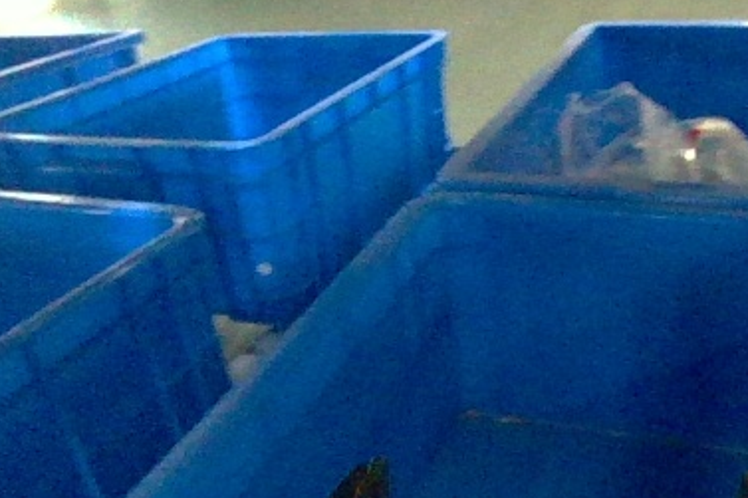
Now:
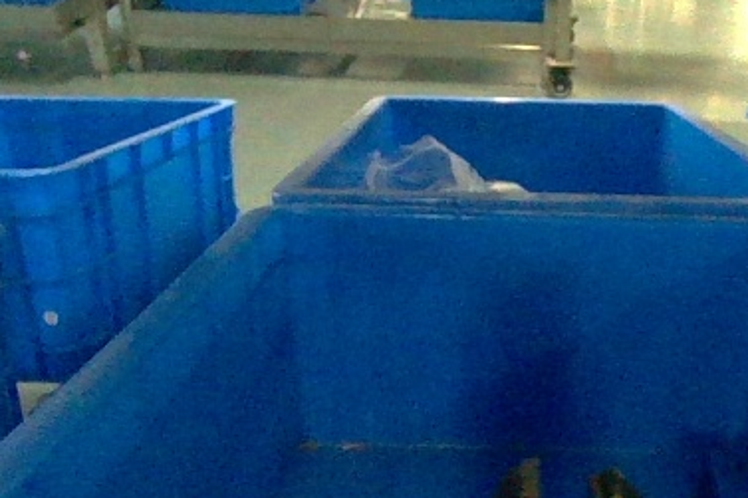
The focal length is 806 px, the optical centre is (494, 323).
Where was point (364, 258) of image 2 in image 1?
[520, 249]
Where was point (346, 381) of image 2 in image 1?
[504, 362]
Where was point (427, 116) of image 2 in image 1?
[638, 45]
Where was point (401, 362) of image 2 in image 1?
[557, 348]
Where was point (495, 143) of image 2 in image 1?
[712, 69]
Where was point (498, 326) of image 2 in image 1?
[655, 322]
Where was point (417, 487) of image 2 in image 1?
[563, 473]
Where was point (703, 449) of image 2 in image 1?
out of view
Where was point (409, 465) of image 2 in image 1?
[560, 448]
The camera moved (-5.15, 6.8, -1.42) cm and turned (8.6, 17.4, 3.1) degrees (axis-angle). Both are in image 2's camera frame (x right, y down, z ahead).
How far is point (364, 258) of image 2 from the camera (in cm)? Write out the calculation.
Same point in image 1: (520, 249)
Lens distortion: small
With the camera's turn undone = (520, 249) rotated by (-8.6, -17.4, -3.1) degrees = (269, 376)
Parallax in y = 376 - 258 = 118 px
Pixels from centre = 376 - 323 = 53 px
Depth = (focal length × move down - pixels from centre × move ahead) / parallax = (806 × 6.8 - 53 × (-1.42)) / 118 = (5480.8 - (-75.26)) / 118 = 5556.06 / 118 = 47.1 cm
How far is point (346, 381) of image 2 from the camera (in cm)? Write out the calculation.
Same point in image 1: (504, 362)
Lens distortion: small
With the camera's turn undone = (504, 362) rotated by (-8.6, -17.4, -3.1) degrees = (255, 497)
Parallax in y = 497 - 381 = 116 px
Pixels from centre = 497 - 323 = 174 px
Depth = (focal length × move down - pixels from centre × move ahead) / parallax = (806 × 6.8 - 174 × (-1.42)) / 116 = (5480.8 - (-247.08)) / 116 = 5727.88 / 116 = 49.4 cm
